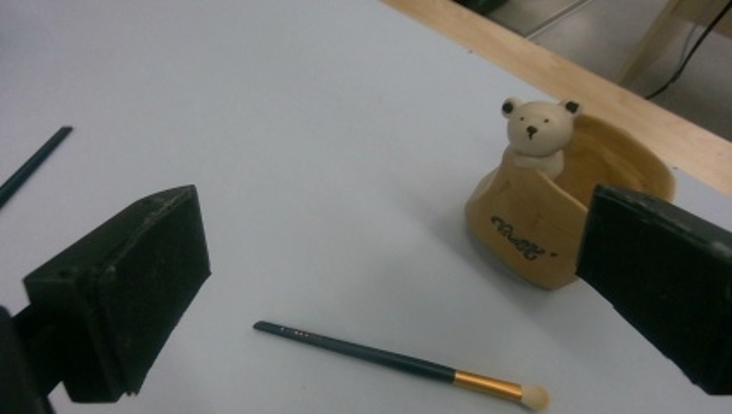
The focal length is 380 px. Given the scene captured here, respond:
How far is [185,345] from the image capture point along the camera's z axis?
0.20m

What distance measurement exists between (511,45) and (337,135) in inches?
9.95

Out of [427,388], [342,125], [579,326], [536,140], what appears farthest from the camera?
[342,125]

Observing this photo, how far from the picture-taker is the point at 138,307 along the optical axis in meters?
0.06

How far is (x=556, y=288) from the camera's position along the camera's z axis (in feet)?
0.73

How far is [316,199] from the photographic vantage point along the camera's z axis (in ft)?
0.85

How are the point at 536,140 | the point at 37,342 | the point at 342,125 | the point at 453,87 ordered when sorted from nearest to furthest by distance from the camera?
the point at 37,342 → the point at 536,140 → the point at 342,125 → the point at 453,87

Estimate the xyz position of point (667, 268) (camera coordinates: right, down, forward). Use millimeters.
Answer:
(54, 11, 66)

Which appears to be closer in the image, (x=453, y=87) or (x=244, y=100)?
(x=244, y=100)

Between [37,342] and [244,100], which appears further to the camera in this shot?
[244,100]

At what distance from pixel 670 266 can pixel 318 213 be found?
0.20 metres

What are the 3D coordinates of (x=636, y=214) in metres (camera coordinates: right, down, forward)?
(0.052, 0.001, 0.071)

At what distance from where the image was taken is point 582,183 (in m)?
0.22

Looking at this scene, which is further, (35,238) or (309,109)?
(309,109)

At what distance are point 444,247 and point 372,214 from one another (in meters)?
0.05

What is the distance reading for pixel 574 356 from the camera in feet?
0.67

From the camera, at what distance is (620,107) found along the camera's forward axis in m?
0.36

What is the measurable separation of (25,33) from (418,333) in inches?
17.64

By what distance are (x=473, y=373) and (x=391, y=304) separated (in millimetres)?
56

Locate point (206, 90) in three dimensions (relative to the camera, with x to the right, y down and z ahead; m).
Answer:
(-0.135, -0.101, 0.318)

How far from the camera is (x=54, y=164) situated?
26.5cm

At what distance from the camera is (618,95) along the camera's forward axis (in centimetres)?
37.4

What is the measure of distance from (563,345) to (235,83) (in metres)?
0.31
